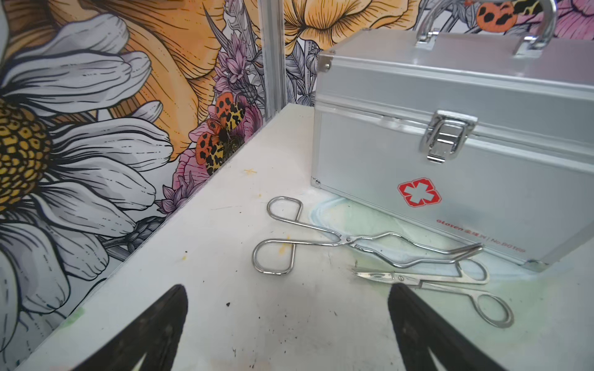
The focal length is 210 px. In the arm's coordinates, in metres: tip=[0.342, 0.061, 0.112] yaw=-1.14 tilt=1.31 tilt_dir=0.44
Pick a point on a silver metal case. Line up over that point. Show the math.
Silver metal case: at (450, 144)
Going straight down, the gripper lands at: (295, 353)
Error right in the image ≈ 0.135 m
Error up in the image ≈ 0.113 m
Image right, in the arm's axes = (cos(yaw), sin(yaw)) = (cos(-1.14), sin(-1.14)) = (0.418, -0.909)
Image up, in the arm's axes = (-sin(yaw), cos(yaw)) = (0.909, 0.418)
Move = error right · image right + error up · image up = 0.135 · (0.418, -0.909) + 0.113 · (0.909, 0.418) = (0.159, -0.075) m
Goal = tip + move = (0.342, 0.061) + (0.159, -0.075) = (0.501, -0.014) m
Length of the move = √(0.159² + (-0.075)²) = 0.176 m
Lined up to begin with (within 0.02 m)? 0.176 ≥ 0.02, so no
